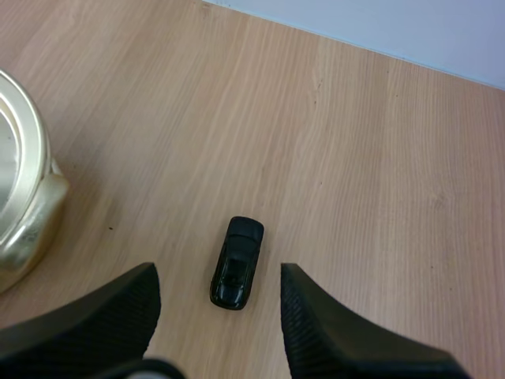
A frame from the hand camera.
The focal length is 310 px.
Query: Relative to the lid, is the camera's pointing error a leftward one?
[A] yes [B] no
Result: [B] no
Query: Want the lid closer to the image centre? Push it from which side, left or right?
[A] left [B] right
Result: [A] left
